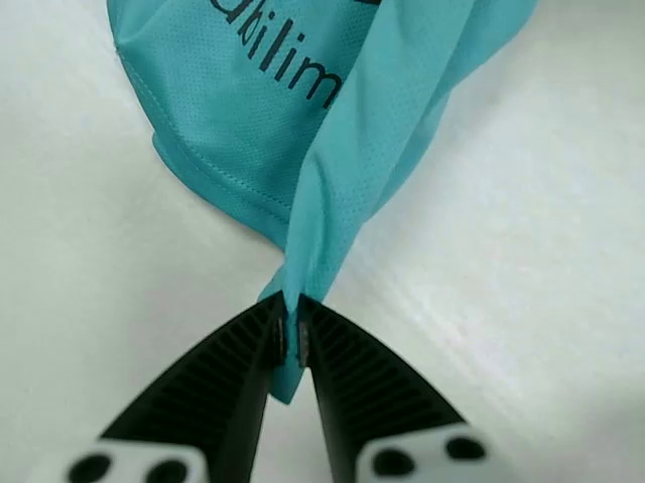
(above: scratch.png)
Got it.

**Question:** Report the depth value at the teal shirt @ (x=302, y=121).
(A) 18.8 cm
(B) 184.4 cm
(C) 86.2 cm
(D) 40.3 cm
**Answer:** (A) 18.8 cm

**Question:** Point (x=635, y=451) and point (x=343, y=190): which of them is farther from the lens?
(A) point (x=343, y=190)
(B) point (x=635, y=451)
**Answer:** (B) point (x=635, y=451)

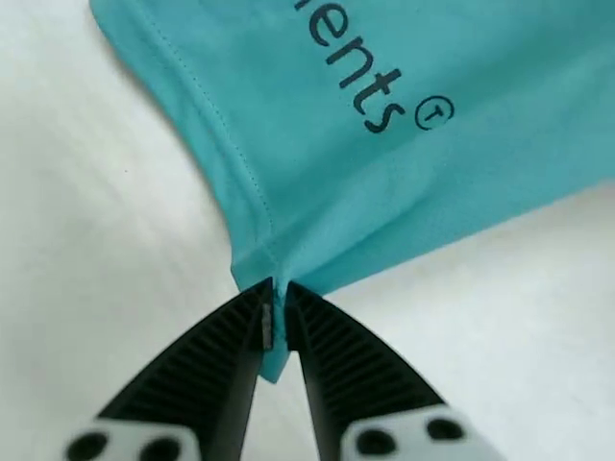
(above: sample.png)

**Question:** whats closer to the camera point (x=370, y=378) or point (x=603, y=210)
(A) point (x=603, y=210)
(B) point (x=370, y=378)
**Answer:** (B) point (x=370, y=378)

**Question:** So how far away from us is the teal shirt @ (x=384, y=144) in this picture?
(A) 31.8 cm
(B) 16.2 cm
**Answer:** (B) 16.2 cm

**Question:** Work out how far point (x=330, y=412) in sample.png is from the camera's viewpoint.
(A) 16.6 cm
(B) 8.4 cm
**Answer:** (B) 8.4 cm

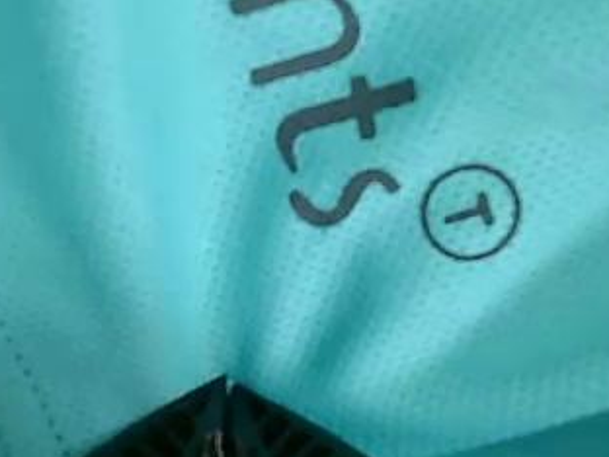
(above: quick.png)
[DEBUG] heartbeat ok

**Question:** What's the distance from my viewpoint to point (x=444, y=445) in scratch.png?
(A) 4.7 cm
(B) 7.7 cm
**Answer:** (B) 7.7 cm

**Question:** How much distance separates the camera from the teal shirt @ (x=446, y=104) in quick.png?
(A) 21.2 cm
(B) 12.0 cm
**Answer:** (B) 12.0 cm

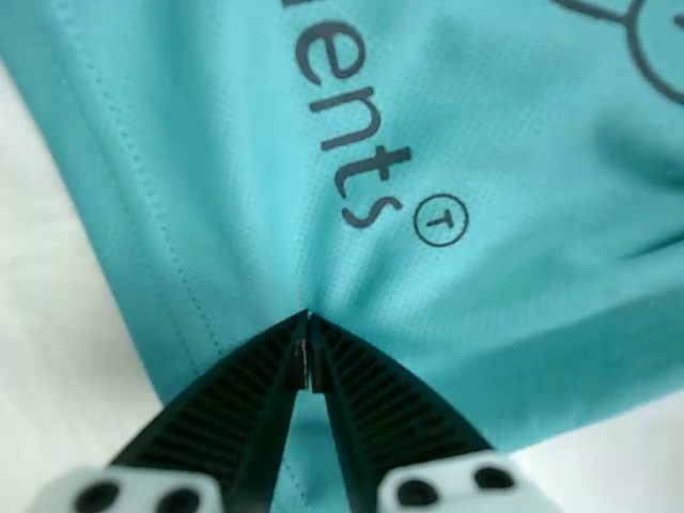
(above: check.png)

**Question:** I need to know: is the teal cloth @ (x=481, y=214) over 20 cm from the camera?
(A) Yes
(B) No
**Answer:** (B) No

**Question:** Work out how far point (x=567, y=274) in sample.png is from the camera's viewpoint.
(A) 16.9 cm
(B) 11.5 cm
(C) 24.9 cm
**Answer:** (A) 16.9 cm

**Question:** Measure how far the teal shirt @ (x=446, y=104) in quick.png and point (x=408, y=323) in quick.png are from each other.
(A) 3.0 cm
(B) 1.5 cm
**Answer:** (A) 3.0 cm

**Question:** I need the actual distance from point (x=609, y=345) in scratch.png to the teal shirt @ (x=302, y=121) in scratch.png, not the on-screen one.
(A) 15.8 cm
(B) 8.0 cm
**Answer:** (A) 15.8 cm

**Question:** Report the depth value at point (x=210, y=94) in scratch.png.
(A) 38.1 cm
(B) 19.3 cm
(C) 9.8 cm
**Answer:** (B) 19.3 cm

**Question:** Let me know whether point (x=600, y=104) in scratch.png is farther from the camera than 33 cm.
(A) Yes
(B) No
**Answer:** (B) No

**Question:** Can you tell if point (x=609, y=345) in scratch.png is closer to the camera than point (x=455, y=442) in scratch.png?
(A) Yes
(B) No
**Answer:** (B) No

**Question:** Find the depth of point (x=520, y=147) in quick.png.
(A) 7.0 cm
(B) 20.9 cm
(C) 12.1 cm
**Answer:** (C) 12.1 cm

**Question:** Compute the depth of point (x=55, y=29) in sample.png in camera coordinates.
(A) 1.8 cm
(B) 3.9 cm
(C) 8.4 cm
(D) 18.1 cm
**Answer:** (D) 18.1 cm

